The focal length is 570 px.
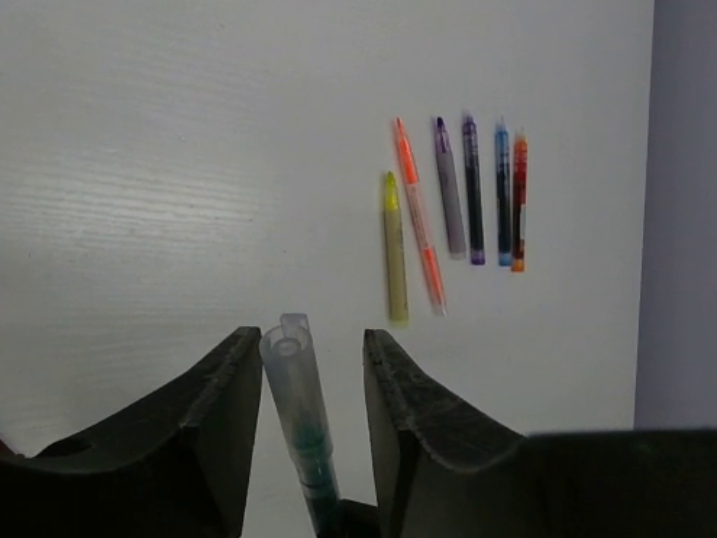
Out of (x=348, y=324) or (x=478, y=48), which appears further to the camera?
(x=478, y=48)

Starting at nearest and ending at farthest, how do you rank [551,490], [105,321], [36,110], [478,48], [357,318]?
[551,490] < [36,110] < [105,321] < [357,318] < [478,48]

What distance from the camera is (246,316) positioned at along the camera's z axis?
309 millimetres

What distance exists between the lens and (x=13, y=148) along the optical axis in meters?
0.228

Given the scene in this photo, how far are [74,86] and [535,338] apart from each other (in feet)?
1.390

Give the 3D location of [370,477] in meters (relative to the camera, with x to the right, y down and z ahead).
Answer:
(0.008, 0.141, 0.381)

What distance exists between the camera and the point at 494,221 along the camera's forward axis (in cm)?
47.0

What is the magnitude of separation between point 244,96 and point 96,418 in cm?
17.9

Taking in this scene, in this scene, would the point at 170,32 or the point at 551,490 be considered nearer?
the point at 551,490

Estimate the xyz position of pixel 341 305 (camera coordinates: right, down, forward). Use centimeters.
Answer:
(-1.1, 2.3, 35.6)

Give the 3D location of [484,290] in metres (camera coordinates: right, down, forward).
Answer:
(0.101, 0.018, 0.462)

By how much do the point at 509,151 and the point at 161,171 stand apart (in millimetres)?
301

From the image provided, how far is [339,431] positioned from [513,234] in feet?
0.759

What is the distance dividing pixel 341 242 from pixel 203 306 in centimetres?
10.1

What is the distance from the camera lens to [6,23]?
225 millimetres

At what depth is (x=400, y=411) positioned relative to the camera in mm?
90

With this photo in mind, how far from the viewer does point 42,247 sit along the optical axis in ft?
0.776

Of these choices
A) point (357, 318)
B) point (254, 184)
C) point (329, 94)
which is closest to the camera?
point (254, 184)

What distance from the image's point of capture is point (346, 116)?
355mm

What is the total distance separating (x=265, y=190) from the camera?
0.315 m

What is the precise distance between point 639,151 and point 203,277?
57.2cm

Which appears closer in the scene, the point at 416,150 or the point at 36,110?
the point at 36,110

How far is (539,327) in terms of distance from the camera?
525 millimetres
